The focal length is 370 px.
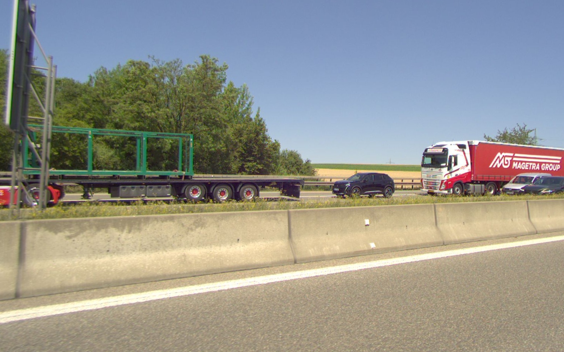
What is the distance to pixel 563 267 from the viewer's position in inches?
221

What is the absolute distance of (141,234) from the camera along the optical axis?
5.13 m

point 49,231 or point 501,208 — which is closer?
point 49,231

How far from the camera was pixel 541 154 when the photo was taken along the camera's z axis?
30439 millimetres

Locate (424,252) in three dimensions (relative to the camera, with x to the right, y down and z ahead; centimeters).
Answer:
(258, 133, 660)

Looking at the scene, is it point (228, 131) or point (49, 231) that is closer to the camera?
point (49, 231)

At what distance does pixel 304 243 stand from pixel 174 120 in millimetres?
31729

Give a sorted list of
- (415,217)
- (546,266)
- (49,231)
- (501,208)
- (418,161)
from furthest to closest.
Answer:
(418,161) → (501,208) → (415,217) → (546,266) → (49,231)

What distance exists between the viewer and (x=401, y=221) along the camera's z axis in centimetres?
731

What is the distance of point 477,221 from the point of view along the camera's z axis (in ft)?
27.4

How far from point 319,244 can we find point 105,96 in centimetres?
3103

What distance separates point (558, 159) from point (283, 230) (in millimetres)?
35502

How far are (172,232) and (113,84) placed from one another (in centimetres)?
4461

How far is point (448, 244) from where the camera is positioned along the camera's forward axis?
23.8ft

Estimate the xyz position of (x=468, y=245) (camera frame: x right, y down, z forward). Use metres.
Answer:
(3.74, 1.34, 7.24)

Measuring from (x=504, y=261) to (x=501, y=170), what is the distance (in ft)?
84.6

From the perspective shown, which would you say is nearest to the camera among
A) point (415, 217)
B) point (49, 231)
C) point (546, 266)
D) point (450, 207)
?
point (49, 231)

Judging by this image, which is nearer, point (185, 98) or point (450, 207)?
point (450, 207)

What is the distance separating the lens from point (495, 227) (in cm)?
853

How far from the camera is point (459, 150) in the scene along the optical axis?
25877mm

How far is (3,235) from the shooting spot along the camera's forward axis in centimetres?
448

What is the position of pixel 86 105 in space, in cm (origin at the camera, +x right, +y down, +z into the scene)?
(-1796, -624, 3545)

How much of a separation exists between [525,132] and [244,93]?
137 ft
